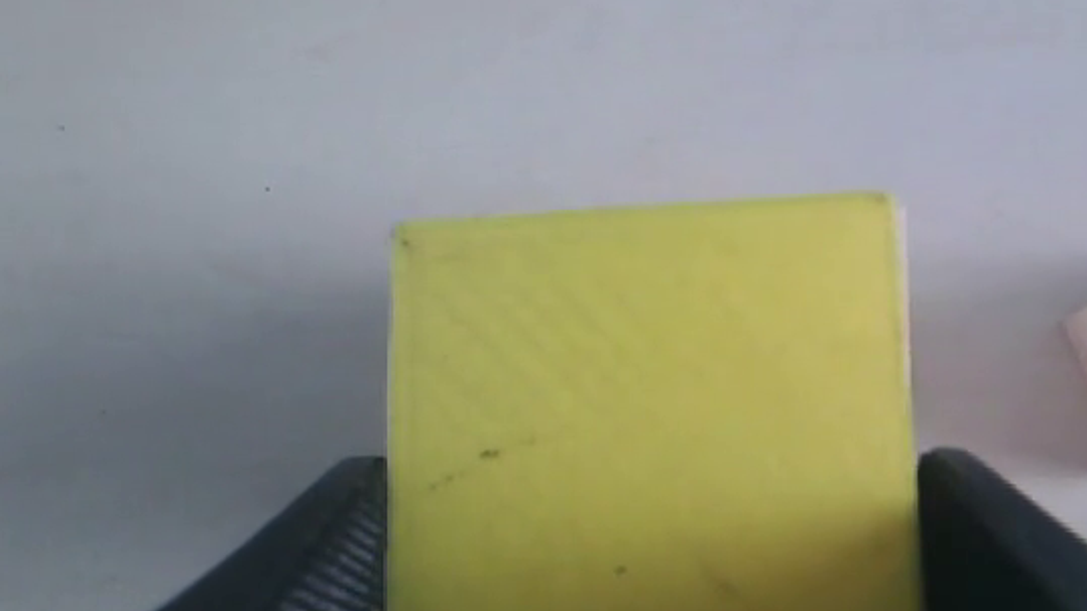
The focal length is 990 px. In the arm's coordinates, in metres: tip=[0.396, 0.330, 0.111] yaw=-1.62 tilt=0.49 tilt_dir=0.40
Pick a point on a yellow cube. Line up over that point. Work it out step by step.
Yellow cube: at (656, 547)
Going straight down, the gripper lands at: (655, 529)
Gap right in the image ≈ 0.002 m
Gap up in the image ≈ 0.000 m
Image right, in the arm's axes = (cos(yaw), sin(yaw)) = (cos(-1.62), sin(-1.62)) = (-0.049, -0.999)
Image up, in the arm's axes = (-sin(yaw), cos(yaw)) = (0.999, -0.049)
Move = gap right · image right + gap up · image up = 0.002 · (-0.049, -0.999) + 0.000 · (0.999, -0.049) = (0.000, -0.002) m
Target = tip + move = (0.396, 0.330) + (0.000, -0.002) = (0.396, 0.328) m
Length of the move = √(0.000² + (-0.002)²) = 0.002 m
Lined up to begin with (within 0.02 m)? 0.002 < 0.02, so yes
